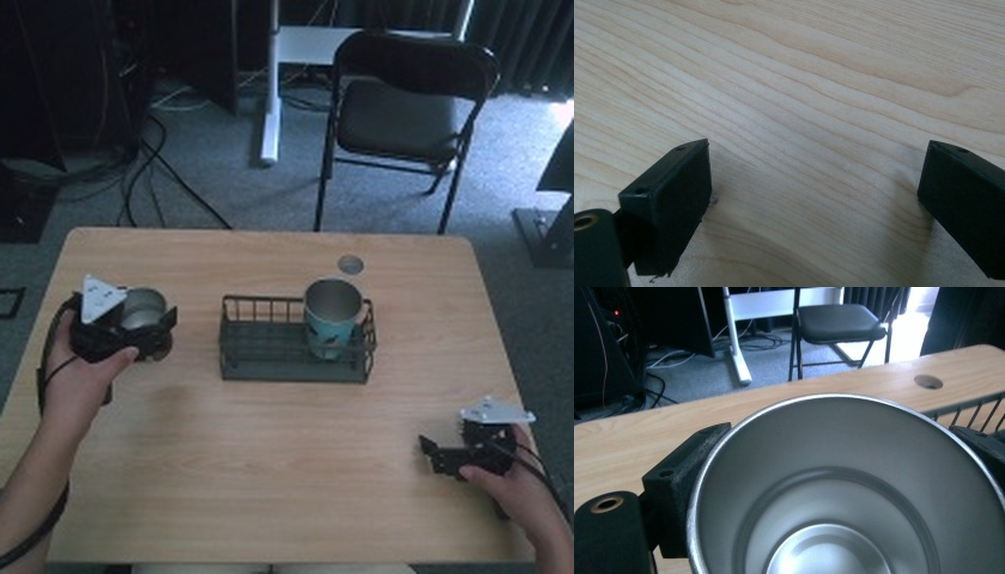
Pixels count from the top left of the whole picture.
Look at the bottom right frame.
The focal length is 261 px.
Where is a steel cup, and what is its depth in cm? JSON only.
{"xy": [853, 490], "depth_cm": 9.3}
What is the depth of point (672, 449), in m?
0.32
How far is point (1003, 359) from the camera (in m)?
0.54
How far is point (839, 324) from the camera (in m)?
1.10
